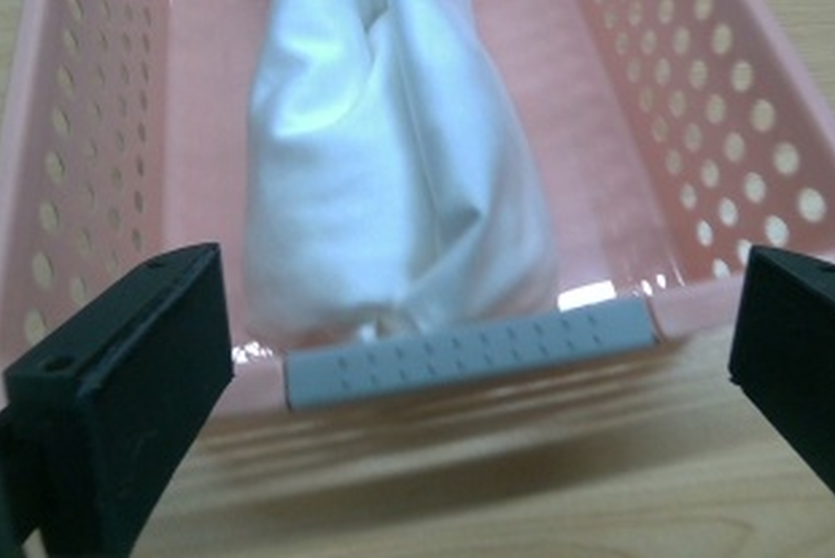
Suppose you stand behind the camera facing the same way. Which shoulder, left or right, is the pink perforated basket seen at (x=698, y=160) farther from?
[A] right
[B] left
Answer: B
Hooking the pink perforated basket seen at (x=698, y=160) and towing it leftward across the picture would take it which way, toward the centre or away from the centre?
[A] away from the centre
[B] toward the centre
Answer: B
